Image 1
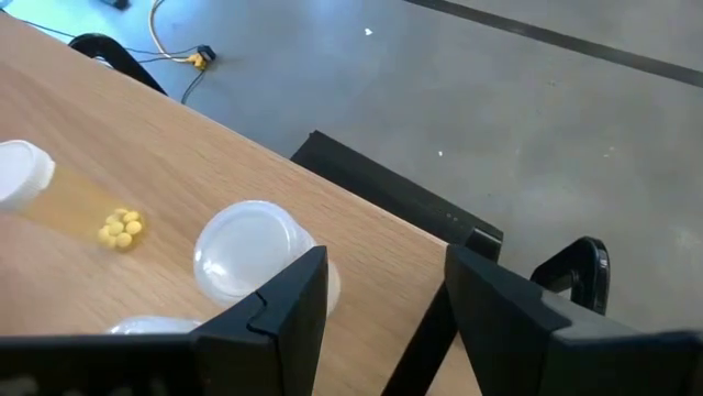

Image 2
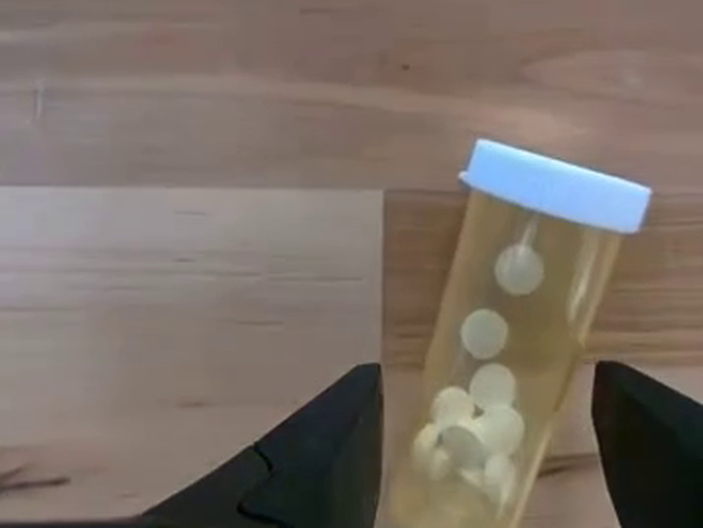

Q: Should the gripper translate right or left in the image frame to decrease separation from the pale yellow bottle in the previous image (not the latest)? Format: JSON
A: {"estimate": "left"}
